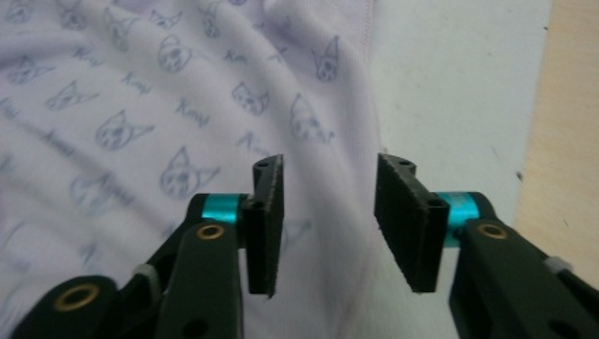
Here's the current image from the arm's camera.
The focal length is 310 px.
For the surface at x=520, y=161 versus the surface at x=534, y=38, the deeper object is the surface at x=534, y=38.
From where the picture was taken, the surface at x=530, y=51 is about seven inches away.
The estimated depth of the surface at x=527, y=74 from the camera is seven inches.
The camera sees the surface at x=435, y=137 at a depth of six inches.
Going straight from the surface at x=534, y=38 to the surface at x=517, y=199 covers five inches.
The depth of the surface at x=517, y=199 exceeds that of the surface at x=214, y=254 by three inches.
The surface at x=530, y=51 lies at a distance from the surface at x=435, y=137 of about four inches.
